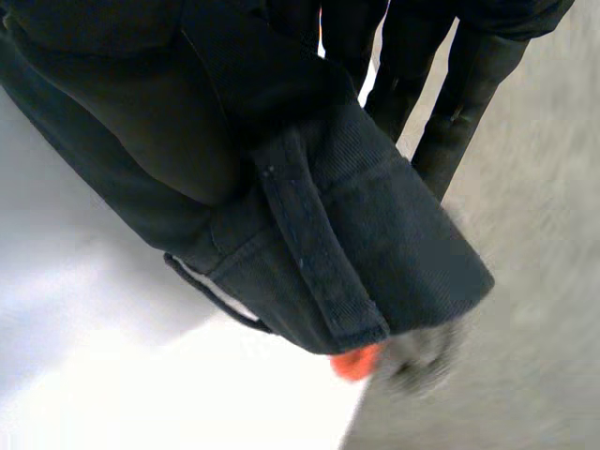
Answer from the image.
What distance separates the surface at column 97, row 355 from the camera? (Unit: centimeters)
around 17.8 centimeters
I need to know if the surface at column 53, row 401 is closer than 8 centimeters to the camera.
no
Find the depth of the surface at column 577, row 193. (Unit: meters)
around 0.582 meters
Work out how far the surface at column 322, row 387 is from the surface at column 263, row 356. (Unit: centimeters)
around 8.7 centimeters
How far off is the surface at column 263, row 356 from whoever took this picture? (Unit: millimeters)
around 269 millimeters
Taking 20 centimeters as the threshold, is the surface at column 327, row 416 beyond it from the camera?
yes
